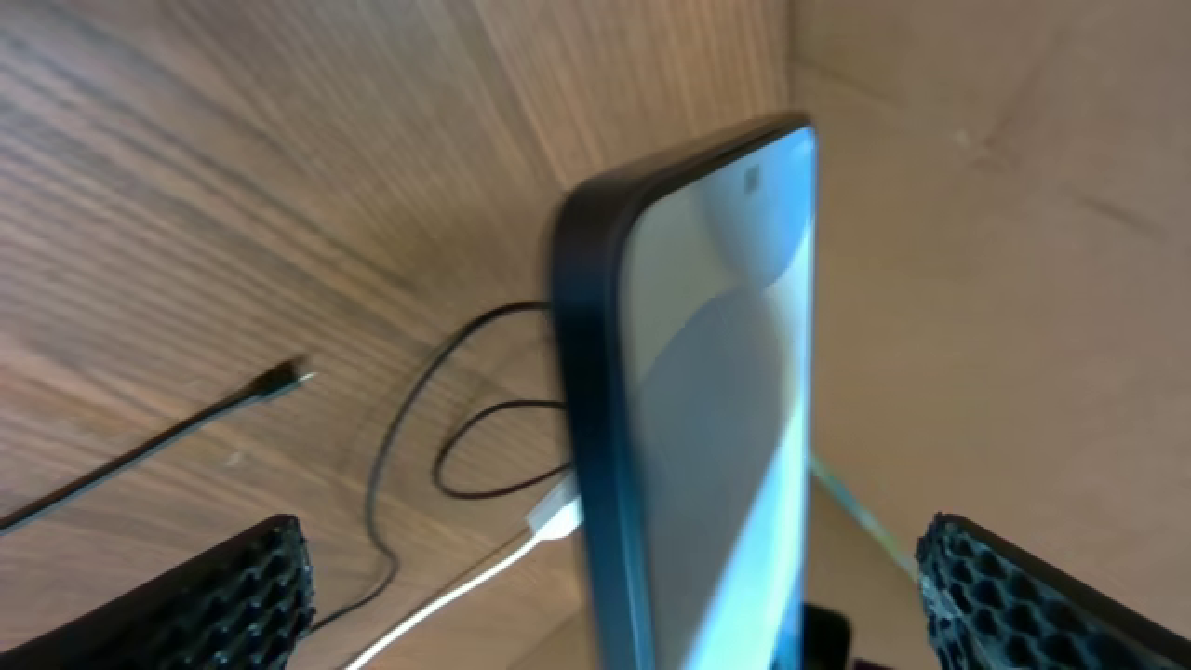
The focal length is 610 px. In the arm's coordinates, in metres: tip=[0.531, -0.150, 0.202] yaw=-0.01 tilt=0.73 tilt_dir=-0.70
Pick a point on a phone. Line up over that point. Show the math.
Phone: at (683, 231)
Spot straight below the gripper: (245, 36)
Offset right in the picture: about 0.017 m
Offset up in the picture: about 0.050 m (measured parallel to the ground, though from here the point appears below the landing spot)
Picture right, in the arm's axes = (cos(yaw), sin(yaw)) = (cos(-0.01), sin(-0.01)) = (1.000, -0.010)
Picture up, in the arm's axes = (-sin(yaw), cos(yaw)) = (0.010, 1.000)
Move = offset right * picture right + offset up * picture up = 0.017 * (1.000, -0.010) + 0.050 * (0.010, 1.000) = (0.018, 0.050) m
Goal = tip + move = (0.531, -0.150) + (0.018, 0.050) = (0.549, -0.100) m
Distance to move = sqrt(0.018^2 + 0.050^2) = 0.053 m
Lined up before moving (within 0.02 m)? 0.053 >= 0.02, so no
